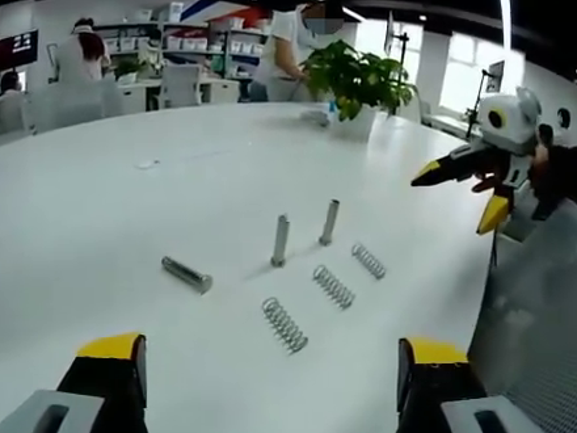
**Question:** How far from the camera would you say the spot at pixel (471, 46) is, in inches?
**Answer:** Approximately 146.5 inches.

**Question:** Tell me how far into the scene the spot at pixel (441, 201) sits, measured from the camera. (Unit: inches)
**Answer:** Approximately 20.9 inches.

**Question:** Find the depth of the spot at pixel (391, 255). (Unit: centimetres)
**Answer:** Approximately 34.2 centimetres.

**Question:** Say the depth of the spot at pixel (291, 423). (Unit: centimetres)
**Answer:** Approximately 15.2 centimetres.

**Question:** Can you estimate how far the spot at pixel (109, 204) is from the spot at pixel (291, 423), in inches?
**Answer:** Approximately 14.7 inches.

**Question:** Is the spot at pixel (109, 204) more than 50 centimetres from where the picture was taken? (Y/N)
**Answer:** N.

